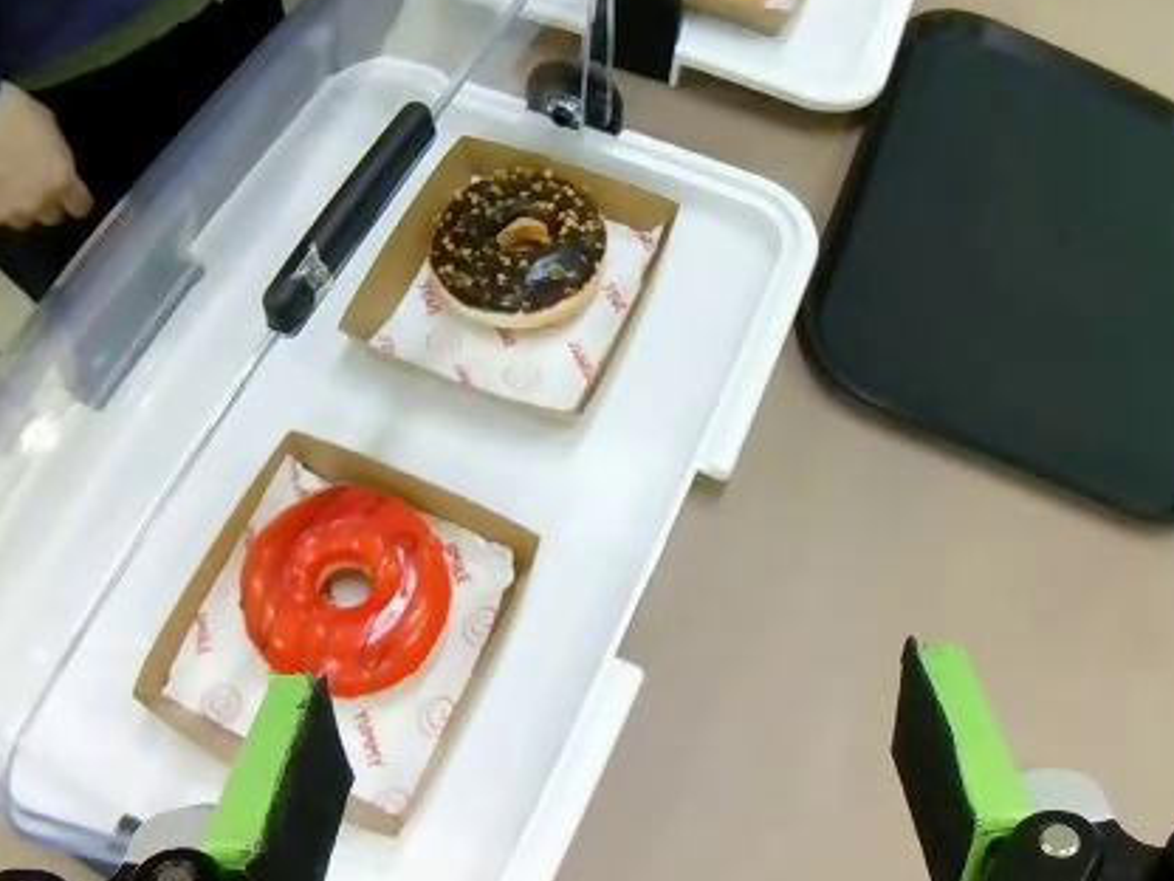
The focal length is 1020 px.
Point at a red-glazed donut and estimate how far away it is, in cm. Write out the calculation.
Pixel: (365, 645)
Edges: (252, 550), (443, 628)
Apparent size = √((443 − 252)² + (628 − 550)²) = 206 px
True size ≈ 8.9 cm
Distance from the camera = focal length × true size ÷ apparent size = 1020 × 8.9 ÷ 206 = 44.1 cm
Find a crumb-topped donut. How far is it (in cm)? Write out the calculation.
Pixel: (523, 235)
Edges: (433, 249), (605, 249)
Apparent size = 605 − 433 = 172 px
True size ≈ 8.8 cm
Distance from the camera = focal length × true size ÷ apparent size = 1020 × 8.8 ÷ 172 = 52.2 cm
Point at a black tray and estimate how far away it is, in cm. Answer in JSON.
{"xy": [1025, 289], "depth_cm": 54.6}
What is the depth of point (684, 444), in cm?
49.4
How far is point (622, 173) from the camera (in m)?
0.571
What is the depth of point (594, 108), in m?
0.544
